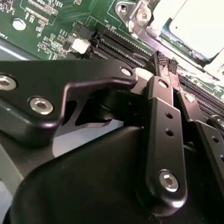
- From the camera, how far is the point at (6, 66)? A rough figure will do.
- Approximately 87mm
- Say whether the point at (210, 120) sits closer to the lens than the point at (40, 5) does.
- Yep
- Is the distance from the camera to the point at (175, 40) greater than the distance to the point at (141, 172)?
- Yep
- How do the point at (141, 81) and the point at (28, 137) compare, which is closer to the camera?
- The point at (28, 137)
